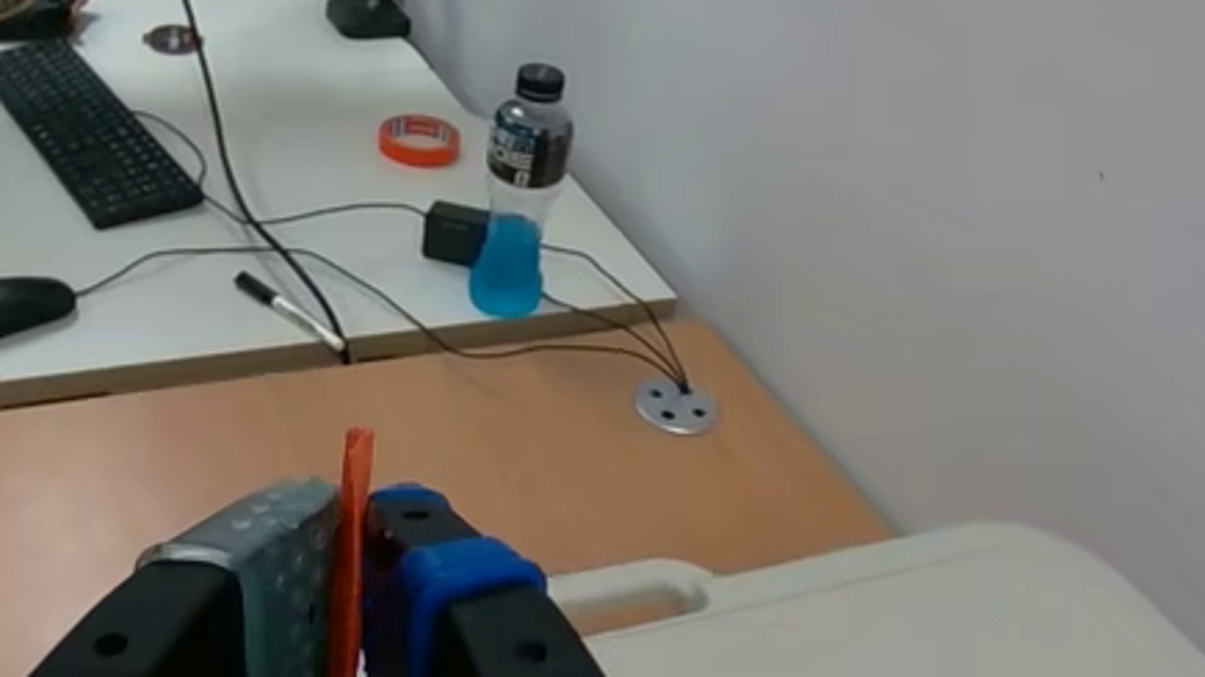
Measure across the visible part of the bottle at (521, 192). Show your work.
Real size: about 22.4 cm
Endpoints: (499, 317), (545, 64)
Size in pixels = sqrt((545 - 499)^2 + (317 - 64)^2) = 257 px
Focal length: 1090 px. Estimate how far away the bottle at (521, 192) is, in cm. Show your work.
Distance = focal length * real size / size in pixels = 1090 * 22.4 / 257 = 95.0 cm
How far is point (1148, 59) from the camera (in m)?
0.596
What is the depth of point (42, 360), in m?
0.872
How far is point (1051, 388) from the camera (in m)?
0.696
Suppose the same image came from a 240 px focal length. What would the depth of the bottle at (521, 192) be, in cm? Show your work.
Distance = focal length * real size / size in pixels = 240 * 22.4 / 257 = 20.9 cm
